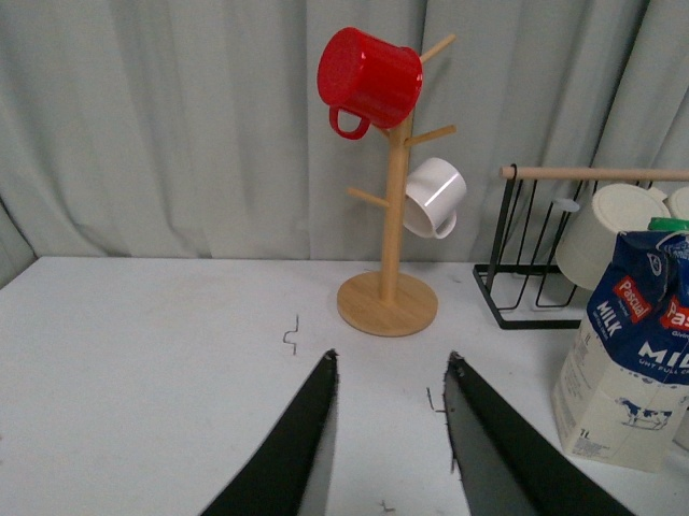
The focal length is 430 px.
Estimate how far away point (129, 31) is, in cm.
44.1
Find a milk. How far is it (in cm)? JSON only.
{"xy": [631, 359], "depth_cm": 29.4}
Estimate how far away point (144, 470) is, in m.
0.35
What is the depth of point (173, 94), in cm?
48.3
